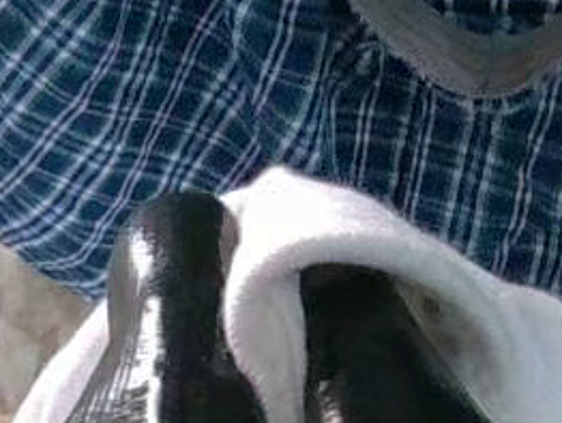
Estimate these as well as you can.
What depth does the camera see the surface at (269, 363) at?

0.066 metres, roughly.

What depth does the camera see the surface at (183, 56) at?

0.255 metres, roughly.

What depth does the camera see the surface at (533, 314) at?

0.080 metres, roughly.

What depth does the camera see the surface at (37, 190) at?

0.289 metres, roughly.

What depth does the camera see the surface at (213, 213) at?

0.081 metres, roughly.

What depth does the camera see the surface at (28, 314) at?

0.761 metres, roughly.

